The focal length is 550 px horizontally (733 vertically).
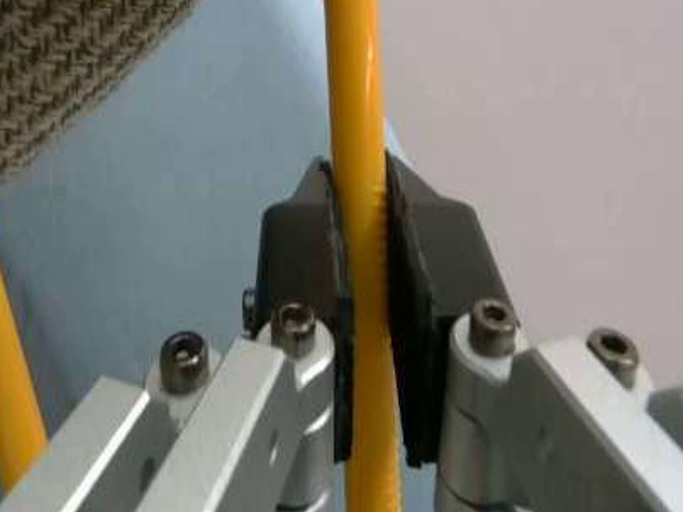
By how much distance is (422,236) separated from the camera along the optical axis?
0.110 meters

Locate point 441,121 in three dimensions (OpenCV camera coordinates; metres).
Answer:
(0.111, -0.114, 0.618)

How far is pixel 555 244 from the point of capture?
1.997ft

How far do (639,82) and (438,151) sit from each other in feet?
0.692

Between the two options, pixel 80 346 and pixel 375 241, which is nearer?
pixel 375 241

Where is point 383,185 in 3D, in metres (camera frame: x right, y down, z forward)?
(0.009, -0.012, 0.126)

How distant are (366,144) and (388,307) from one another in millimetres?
28

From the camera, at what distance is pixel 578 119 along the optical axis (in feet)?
1.949

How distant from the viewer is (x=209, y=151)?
538mm

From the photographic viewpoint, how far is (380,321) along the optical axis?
0.407 feet

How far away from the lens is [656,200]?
58.8cm

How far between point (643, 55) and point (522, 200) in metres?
0.163

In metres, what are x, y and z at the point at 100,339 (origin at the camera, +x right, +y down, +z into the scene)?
(-0.246, 0.064, 0.550)

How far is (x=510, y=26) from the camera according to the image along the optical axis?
59.8 cm

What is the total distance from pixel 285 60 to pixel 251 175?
9.1 cm

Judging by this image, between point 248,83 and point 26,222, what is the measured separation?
0.267m

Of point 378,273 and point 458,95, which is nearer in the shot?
point 378,273

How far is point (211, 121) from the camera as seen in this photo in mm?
537

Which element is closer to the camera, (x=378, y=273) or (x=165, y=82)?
(x=378, y=273)

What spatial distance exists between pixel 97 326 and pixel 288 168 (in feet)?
0.761

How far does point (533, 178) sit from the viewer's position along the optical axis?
0.607 m
